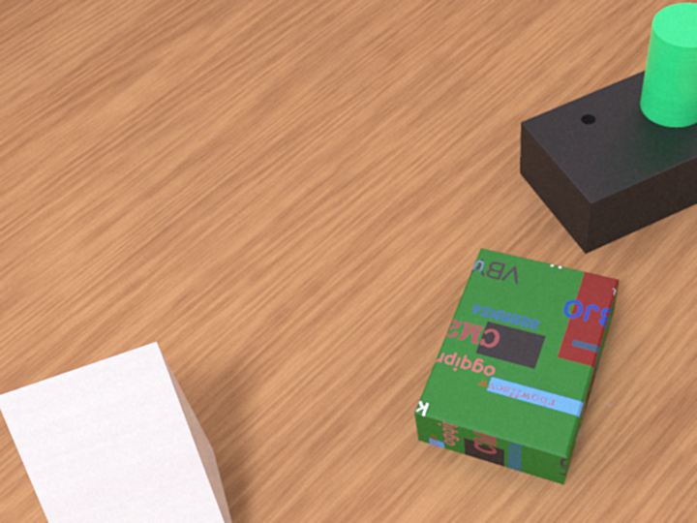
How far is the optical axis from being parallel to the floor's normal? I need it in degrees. 39°.
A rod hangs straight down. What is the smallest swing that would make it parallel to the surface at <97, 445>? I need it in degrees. 38°.
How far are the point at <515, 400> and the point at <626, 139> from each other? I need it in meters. 0.114m.
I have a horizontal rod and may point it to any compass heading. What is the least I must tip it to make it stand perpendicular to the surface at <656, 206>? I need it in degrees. 0°.
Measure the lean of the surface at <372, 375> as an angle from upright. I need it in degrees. 90°.
